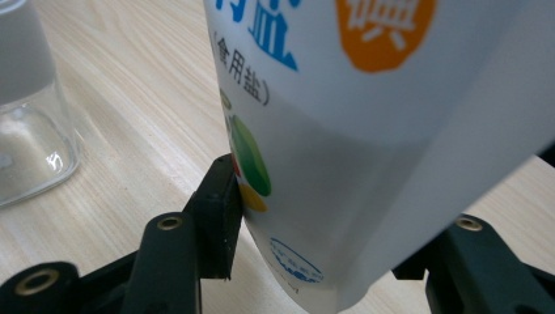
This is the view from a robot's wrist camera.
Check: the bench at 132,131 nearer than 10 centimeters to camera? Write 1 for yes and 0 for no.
0
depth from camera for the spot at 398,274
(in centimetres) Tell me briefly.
About 8.0 centimeters.
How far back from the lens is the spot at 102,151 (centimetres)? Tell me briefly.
Estimated at 18.7 centimeters.
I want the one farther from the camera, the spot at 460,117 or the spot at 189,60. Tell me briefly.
The spot at 189,60 is farther.
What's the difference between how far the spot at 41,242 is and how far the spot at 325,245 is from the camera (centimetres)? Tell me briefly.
7.8 centimeters more distance.
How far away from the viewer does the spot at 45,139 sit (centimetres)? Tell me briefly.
It's about 17.9 centimeters away.
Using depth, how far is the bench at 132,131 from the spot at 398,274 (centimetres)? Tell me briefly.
Roughly 19.3 centimeters.
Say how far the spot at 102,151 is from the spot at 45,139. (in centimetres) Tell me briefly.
Straight line: 3.4 centimeters.
